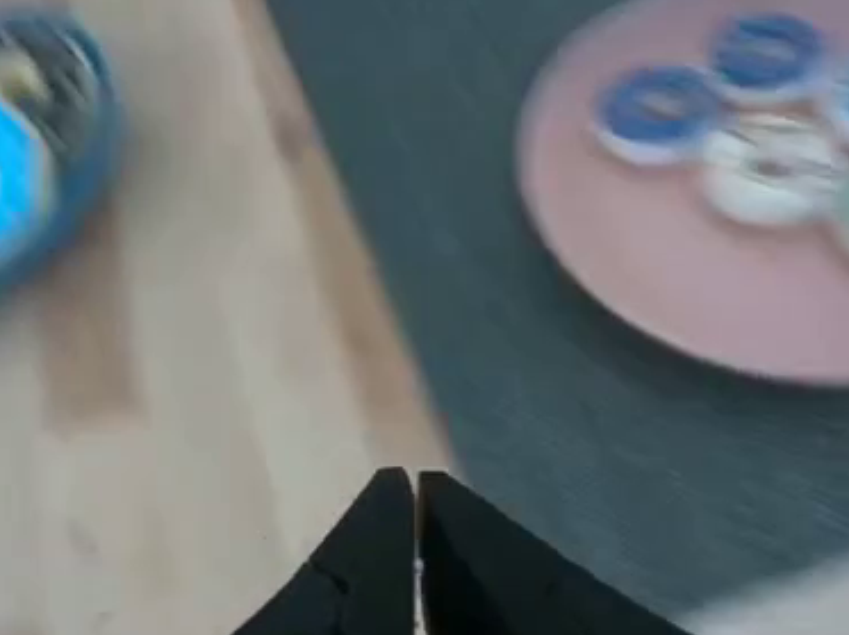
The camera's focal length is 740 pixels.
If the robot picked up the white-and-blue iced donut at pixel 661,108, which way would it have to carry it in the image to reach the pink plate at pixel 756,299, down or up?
down
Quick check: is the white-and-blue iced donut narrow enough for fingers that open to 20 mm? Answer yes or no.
No.
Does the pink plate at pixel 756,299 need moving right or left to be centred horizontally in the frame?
left
